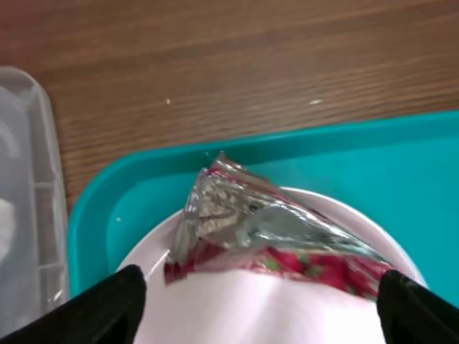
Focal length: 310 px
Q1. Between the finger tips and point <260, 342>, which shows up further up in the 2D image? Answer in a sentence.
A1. The finger tips are further up in the 2D image.

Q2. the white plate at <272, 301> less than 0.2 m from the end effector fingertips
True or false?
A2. true

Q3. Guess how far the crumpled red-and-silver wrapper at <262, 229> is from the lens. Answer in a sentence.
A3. It's roughly 0.153 m from the lens.

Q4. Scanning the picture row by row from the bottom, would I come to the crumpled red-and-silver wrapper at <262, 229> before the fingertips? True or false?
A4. False.

